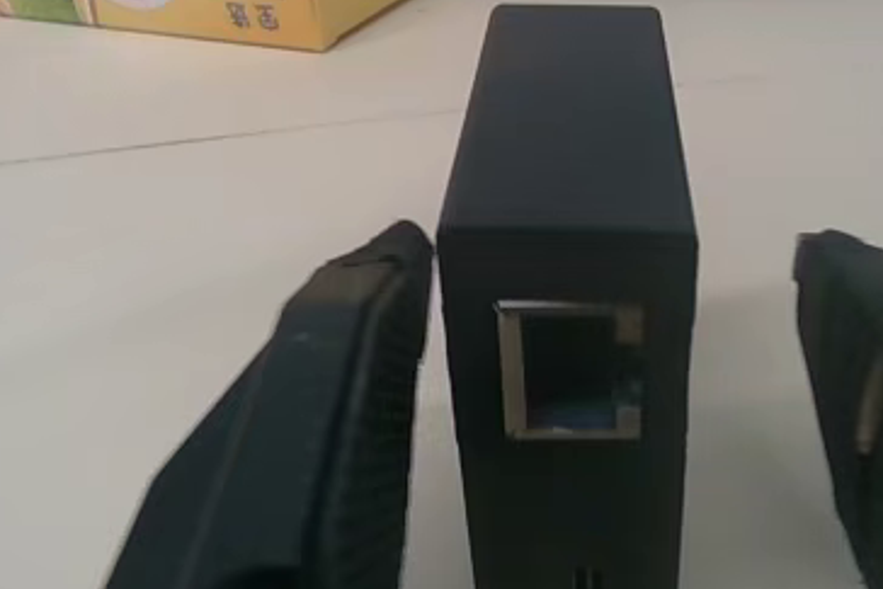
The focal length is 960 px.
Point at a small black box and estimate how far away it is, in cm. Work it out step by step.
Pixel: (568, 224)
Endpoints: (447, 347), (687, 347)
Size in the image = 687 − 447 = 240 px
Actual size ≈ 2.1 cm
Depth = focal length × actual size / size in the image = 960 × 2.1 / 240 = 8.4 cm
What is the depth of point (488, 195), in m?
0.084
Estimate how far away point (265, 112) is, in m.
0.240
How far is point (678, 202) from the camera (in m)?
0.083
